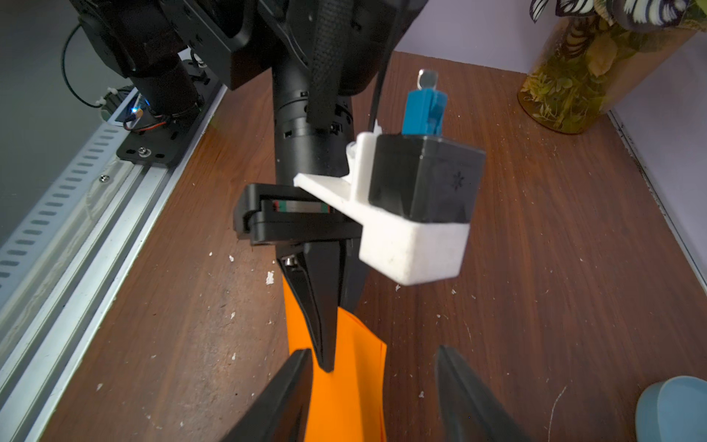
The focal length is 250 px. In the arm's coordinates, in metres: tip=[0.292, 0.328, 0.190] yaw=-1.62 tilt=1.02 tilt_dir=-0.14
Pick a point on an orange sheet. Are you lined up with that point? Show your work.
Orange sheet: at (347, 390)
Going straight down, the gripper lands at: (351, 370)
Offset right in the picture ≈ -0.001 m
Offset up in the picture ≈ -0.010 m
Picture right, in the arm's axes = (cos(yaw), sin(yaw)) = (cos(-1.62), sin(-1.62)) = (-0.049, -0.999)
Picture up, in the arm's axes = (-sin(yaw), cos(yaw)) = (0.999, -0.049)
Move = offset right × picture right + offset up × picture up = -0.001 × (-0.049, -0.999) + (-0.010) × (0.999, -0.049) = (-0.010, 0.001) m
Goal = tip + move = (0.292, 0.328) + (-0.010, 0.001) = (0.282, 0.329) m
Distance to move = √((-0.010)² + 0.001²) = 0.010 m
Lined up (within 0.02 m)? 0.010 < 0.02, so yes
